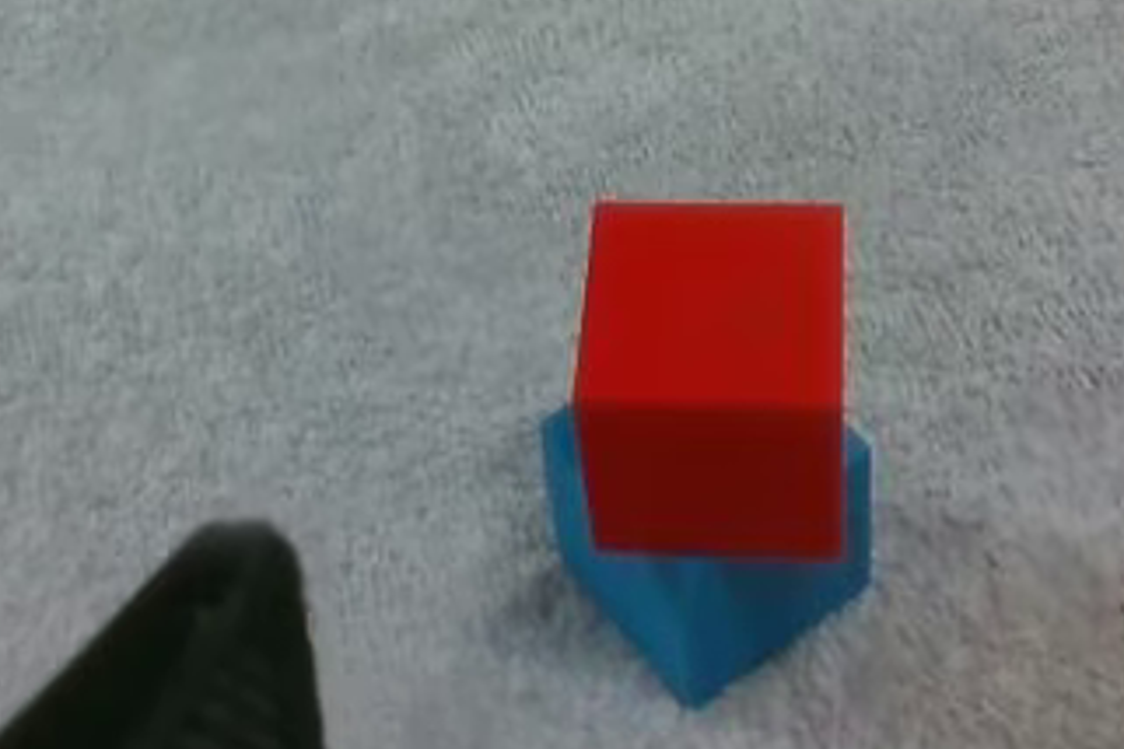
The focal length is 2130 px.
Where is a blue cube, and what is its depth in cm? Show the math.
Position in the image: (705, 617)
Edge pixels: (562, 553), (866, 575)
Size in the image = sqrt((866 - 562)**2 + (575 - 553)**2) = 305 px
Physical size ~ 3.3 cm
Depth = focal length * physical size / size in the image = 2130 * 3.3 / 305 = 23.0 cm
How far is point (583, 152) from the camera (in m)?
0.29
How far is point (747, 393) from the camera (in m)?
0.18
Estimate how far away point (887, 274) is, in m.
0.27
